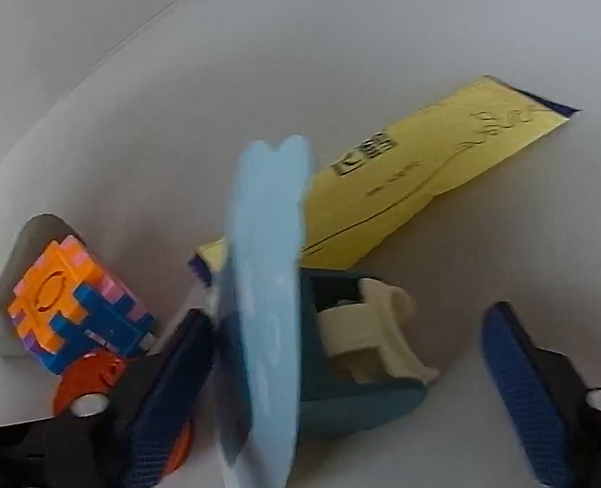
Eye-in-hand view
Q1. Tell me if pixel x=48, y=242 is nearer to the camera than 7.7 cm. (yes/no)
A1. No.

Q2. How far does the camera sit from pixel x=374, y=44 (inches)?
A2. About 8.9 in.

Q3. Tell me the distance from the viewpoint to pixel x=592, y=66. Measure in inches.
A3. About 6.4 in.

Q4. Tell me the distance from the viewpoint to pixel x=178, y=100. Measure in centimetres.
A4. About 26.3 cm.

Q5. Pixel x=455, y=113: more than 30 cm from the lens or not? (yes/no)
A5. No.

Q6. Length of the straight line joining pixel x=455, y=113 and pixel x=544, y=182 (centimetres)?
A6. About 4.1 cm.

